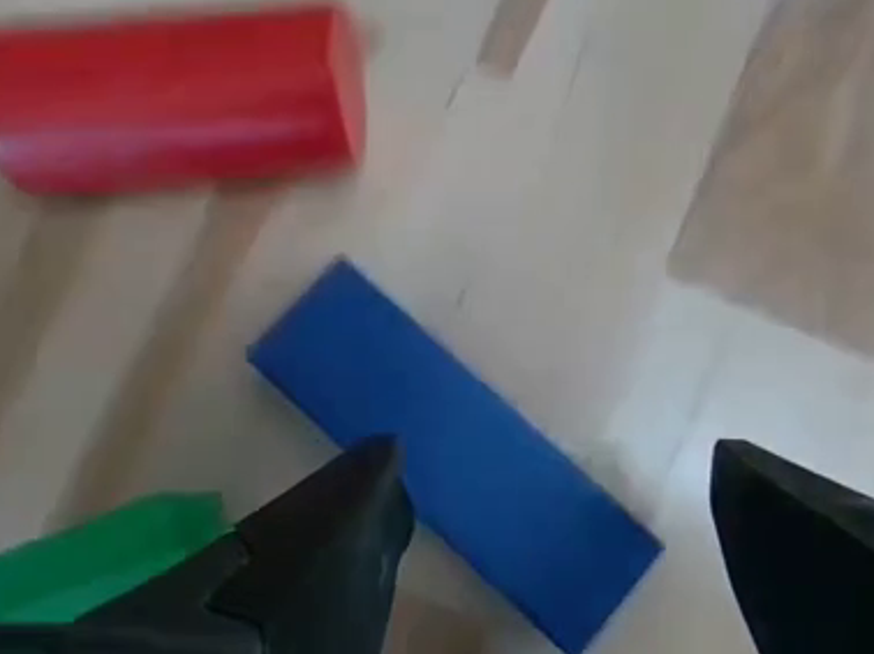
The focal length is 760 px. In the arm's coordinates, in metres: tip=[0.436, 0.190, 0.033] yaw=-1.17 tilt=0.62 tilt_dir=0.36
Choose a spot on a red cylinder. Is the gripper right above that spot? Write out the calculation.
Red cylinder: pixel (195, 95)
Where the gripper would land: (554, 476)
Gap right in the picture ≈ -0.061 m
Gap up in the picture ≈ 0.059 m
Picture right, in the arm's axes = (cos(yaw), sin(yaw)) = (cos(-1.17), sin(-1.17)) = (0.390, -0.921)
Picture up, in the arm's axes = (-sin(yaw), cos(yaw)) = (0.921, 0.390)
Move = gap right · picture right + gap up · picture up = -0.061 · (0.390, -0.921) + 0.059 · (0.921, 0.390) = (0.031, 0.079) m
Goal = tip + move = (0.436, 0.190) + (0.031, 0.079) = (0.467, 0.269) m
Distance to move = √(0.031² + 0.079²) = 0.085 m
Lined up (within 0.02 m)? 0.085 ≥ 0.02, so no
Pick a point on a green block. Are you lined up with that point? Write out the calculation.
Green block: pixel (52, 578)
Where the gripper would land: (554, 476)
Gap right in the picture ≈ -0.073 m
Gap up in the picture ≈ -0.017 m
Picture right, in the arm's axes = (cos(yaw), sin(yaw)) = (cos(-1.17), sin(-1.17)) = (0.390, -0.921)
Picture up, in the arm's axes = (-sin(yaw), cos(yaw)) = (0.921, 0.390)
Move = gap right · picture right + gap up · picture up = -0.073 · (0.390, -0.921) + (-0.017) · (0.921, 0.390) = (-0.044, 0.061) m
Goal = tip + move = (0.436, 0.190) + (-0.044, 0.061) = (0.392, 0.251) m
Distance to move = √((-0.044)² + 0.061²) = 0.075 m
Lined up (within 0.02 m)? 0.075 ≥ 0.02, so no
